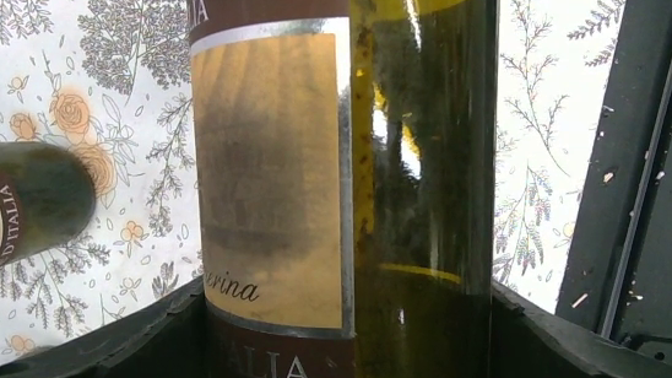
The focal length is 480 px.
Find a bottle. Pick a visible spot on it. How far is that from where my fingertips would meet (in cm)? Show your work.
Where the fingertips would meet: at (348, 286), depth ≈ 14.9 cm
Bottle: at (343, 48), depth ≈ 8.5 cm
Ahead = object depth − fingertip depth = 8.5 − 14.9 = -6.4 cm
Right of the fingertips ≈ 0.0 cm
Down from the fingertips ≈ -5.0 cm
Distance = √(ahead² + right² + down²) = √((-6.4)² + 0.0² + (-5.0)²) = 8.1 cm
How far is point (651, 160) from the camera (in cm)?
29.8
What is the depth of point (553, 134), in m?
0.296
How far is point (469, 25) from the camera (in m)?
0.094
